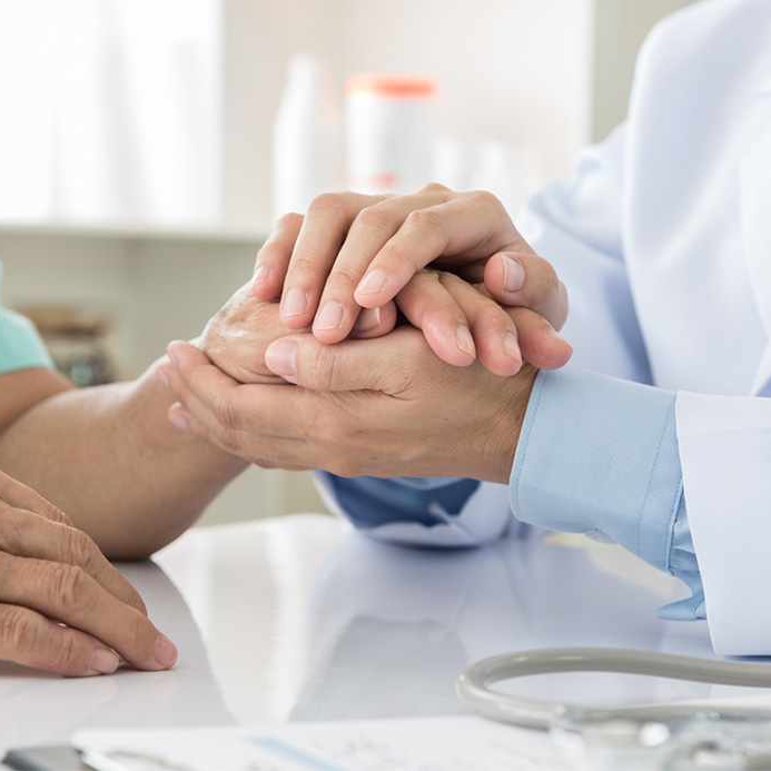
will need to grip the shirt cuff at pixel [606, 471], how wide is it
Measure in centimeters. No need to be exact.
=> 8
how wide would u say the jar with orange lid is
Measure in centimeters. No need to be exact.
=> 9
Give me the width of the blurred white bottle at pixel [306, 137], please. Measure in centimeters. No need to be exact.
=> 7
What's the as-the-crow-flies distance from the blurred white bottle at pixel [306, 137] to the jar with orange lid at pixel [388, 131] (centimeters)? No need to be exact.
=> 8
